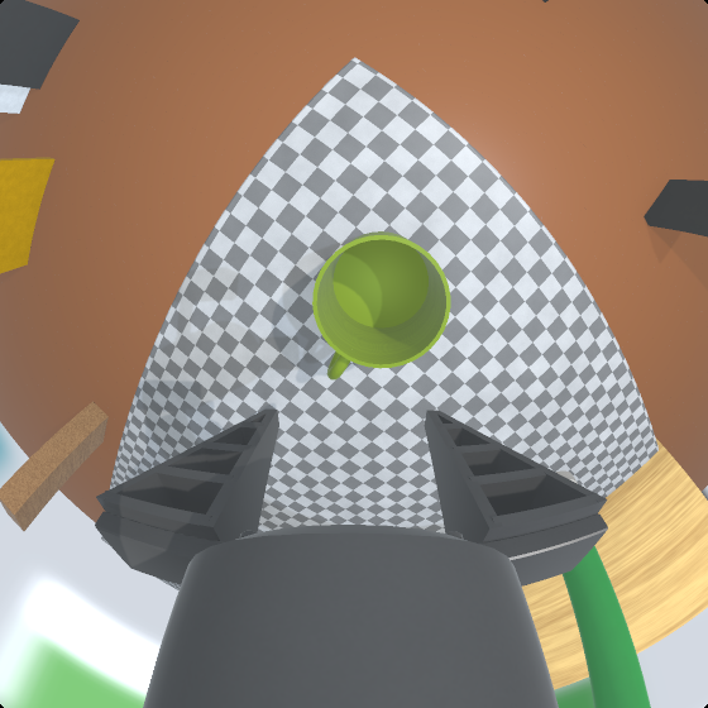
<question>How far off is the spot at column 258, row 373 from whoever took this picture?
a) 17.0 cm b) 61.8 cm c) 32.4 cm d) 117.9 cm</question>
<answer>c</answer>
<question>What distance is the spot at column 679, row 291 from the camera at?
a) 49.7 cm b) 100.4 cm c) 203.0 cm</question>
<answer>b</answer>
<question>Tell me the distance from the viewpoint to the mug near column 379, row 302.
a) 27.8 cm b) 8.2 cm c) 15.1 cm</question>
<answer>a</answer>
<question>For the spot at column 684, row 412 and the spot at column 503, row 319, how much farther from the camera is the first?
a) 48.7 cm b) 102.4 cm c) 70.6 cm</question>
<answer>b</answer>
